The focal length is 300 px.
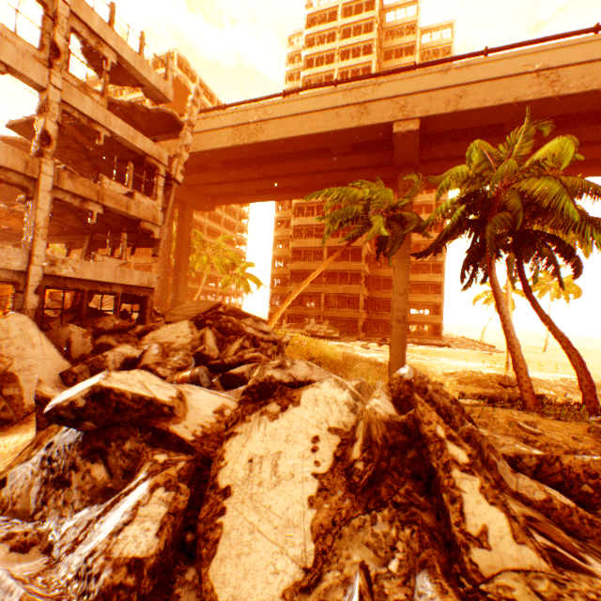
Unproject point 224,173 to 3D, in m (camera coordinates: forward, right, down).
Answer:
(29.14, -7.33, -12.34)

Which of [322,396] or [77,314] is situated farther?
[77,314]

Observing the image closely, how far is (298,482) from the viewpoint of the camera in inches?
115

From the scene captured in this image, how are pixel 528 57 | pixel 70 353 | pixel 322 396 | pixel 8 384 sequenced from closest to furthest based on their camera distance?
1. pixel 322 396
2. pixel 8 384
3. pixel 70 353
4. pixel 528 57

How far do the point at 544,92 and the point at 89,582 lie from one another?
25613 mm

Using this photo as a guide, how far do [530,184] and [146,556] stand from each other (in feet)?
52.3

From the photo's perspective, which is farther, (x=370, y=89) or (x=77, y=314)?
(x=370, y=89)

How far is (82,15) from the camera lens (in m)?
10.8

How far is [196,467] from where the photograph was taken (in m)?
3.49

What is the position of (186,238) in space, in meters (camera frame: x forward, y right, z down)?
(34.16, -12.97, -6.99)

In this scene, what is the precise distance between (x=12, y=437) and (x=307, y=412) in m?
5.70

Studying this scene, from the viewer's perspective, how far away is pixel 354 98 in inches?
813

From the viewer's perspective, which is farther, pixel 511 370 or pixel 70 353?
pixel 511 370

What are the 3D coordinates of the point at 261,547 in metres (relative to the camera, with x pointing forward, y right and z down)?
(2.51, -0.33, 2.06)

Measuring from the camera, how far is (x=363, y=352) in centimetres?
2770

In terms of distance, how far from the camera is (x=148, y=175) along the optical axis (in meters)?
15.5

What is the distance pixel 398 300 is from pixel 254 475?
21.1m

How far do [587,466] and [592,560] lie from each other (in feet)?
3.86

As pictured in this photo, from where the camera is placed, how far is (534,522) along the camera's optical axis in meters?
2.32

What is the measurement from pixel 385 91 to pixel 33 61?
61.1ft

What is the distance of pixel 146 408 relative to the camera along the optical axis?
3963 mm

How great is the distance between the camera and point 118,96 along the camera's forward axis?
50.7 metres

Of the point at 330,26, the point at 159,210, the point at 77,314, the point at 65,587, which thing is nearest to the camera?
the point at 65,587
